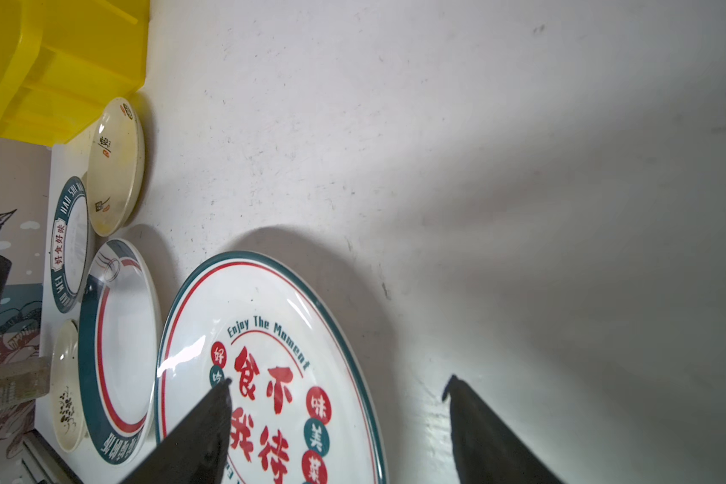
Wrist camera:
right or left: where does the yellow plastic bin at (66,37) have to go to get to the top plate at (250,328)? Right.
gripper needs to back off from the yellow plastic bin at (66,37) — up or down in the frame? Down.
